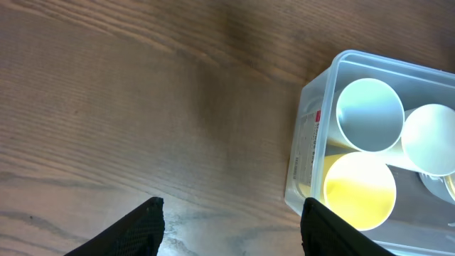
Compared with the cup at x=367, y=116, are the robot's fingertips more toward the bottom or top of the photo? The robot's fingertips are nearer the bottom of the photo than the cup at x=367, y=116.
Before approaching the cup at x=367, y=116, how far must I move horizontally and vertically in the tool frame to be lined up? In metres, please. It's 0.156 metres to the right and 0.029 metres down in the gripper's frame.
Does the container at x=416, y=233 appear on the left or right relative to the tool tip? From what I can see, right.
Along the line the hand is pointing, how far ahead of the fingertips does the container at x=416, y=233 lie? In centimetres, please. 15.4 centimetres or so.
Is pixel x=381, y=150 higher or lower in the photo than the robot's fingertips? In the photo, pixel x=381, y=150 appears higher than the robot's fingertips.
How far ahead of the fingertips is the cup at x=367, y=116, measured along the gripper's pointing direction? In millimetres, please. About 167 millimetres along the axis.
